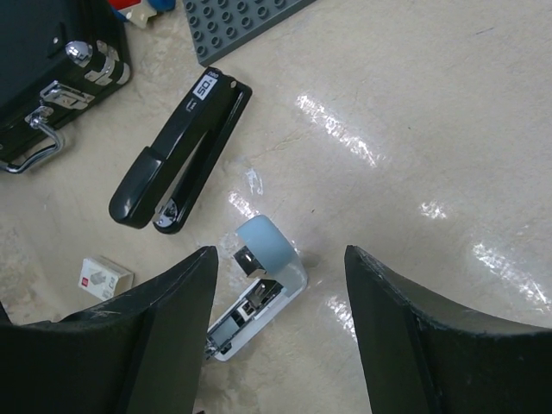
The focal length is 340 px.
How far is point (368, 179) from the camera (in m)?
0.243
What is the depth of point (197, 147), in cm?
28.3
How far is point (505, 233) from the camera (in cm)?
20.6
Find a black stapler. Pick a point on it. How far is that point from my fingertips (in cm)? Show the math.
Where the fingertips would meet: pixel (279, 253), depth ≈ 14.9 cm
Black stapler: pixel (173, 168), depth ≈ 27.0 cm
Forward = object depth - fingertip depth = 27.0 - 14.9 = 12.1 cm
Right of the fingertips ≈ -8.5 cm
Down from the fingertips ≈ -5.3 cm
Straight-line distance = √(forward² + right² + down²) = √(12.1² + (-8.5)² + (-5.3)²) = 15.7 cm
